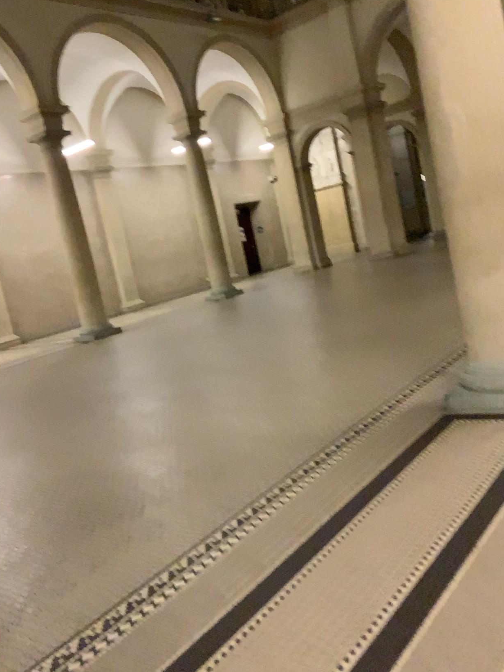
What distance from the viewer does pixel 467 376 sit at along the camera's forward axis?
419 cm

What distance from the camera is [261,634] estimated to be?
234 cm

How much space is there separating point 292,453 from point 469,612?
76.7 inches

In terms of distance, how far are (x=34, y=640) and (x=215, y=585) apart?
74 cm

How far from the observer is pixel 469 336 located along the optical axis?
13.7 feet

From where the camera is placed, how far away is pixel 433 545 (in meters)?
2.67

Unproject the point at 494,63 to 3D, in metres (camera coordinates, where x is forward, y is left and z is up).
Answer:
(3.72, -1.40, 1.57)

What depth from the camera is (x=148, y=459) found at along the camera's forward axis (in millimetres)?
4544

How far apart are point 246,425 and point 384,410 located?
3.25ft

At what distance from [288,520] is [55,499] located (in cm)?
170

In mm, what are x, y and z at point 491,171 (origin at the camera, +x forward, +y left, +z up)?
(3885, -1431, 986)

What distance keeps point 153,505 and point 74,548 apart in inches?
20.3

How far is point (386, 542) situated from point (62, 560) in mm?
1609

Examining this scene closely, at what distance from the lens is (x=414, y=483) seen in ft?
10.7

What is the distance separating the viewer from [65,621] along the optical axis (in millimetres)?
2705

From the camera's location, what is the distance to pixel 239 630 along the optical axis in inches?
93.8

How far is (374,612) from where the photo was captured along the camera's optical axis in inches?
90.8

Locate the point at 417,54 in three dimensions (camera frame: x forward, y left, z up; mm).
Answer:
(3970, -1023, 1735)
